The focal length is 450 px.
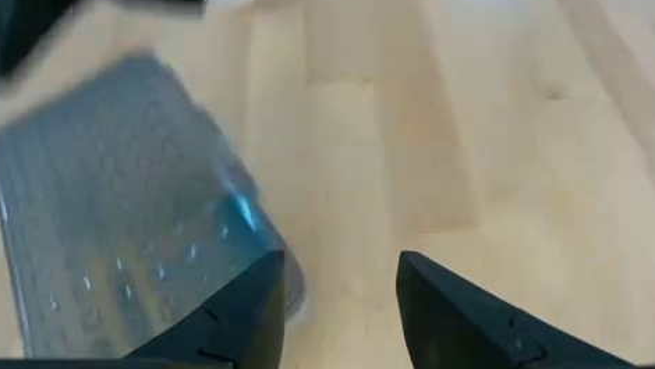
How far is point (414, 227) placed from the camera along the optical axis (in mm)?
267

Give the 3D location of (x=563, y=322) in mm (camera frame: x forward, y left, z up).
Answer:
(226, -116, -68)

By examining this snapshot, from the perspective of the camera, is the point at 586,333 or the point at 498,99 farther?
the point at 498,99

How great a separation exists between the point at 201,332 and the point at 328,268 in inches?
7.77

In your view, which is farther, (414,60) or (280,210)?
(414,60)

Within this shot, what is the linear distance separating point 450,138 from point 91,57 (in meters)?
0.347

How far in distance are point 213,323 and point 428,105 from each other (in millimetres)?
276

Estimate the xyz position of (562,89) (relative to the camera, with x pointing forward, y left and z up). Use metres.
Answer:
(0.309, -0.154, 0.062)

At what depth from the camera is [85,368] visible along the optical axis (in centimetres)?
3.4

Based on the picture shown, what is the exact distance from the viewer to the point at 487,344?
6.4cm

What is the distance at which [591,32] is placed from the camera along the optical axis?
334 millimetres

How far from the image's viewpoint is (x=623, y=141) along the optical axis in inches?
10.98

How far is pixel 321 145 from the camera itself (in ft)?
1.028

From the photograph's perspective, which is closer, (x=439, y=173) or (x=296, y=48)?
(x=439, y=173)

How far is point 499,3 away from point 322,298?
274 mm

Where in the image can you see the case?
(114, 210)

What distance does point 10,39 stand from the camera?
19.6 cm

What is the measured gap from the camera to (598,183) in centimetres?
26.6
